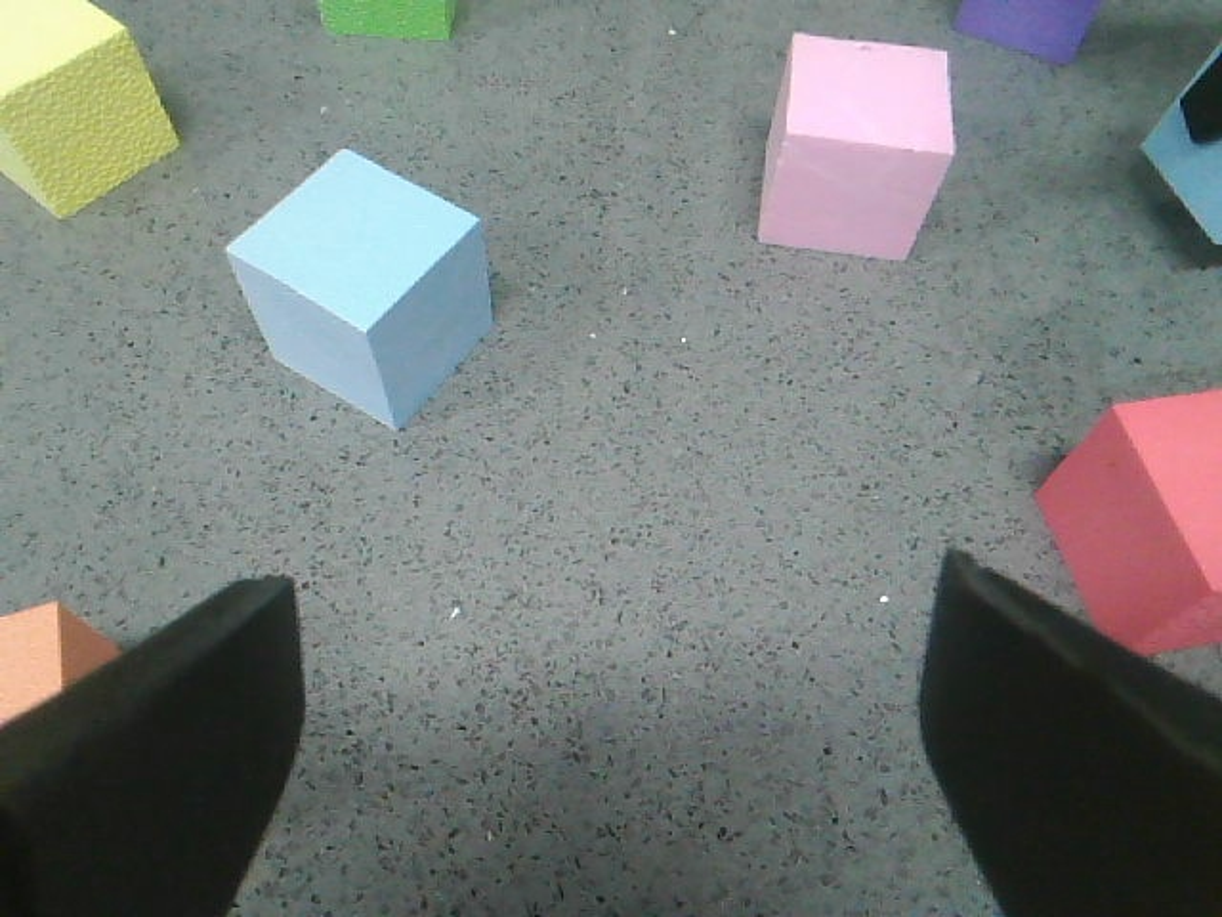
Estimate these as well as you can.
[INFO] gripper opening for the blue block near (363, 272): 3.3 inches
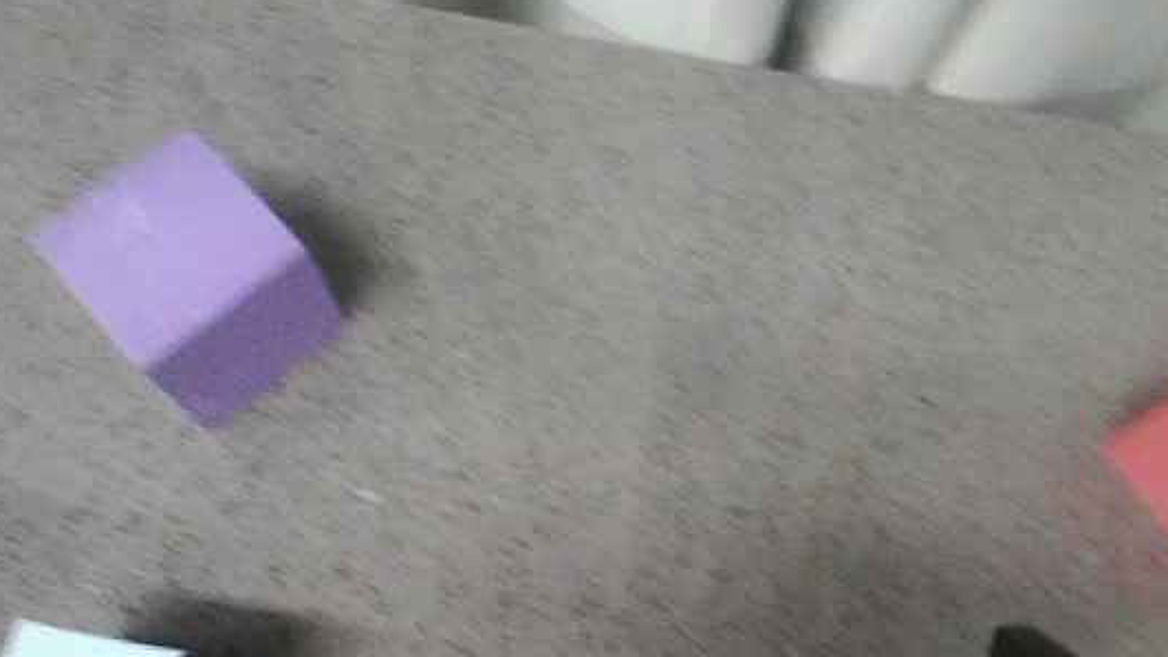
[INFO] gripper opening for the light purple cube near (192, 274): 3.2 inches
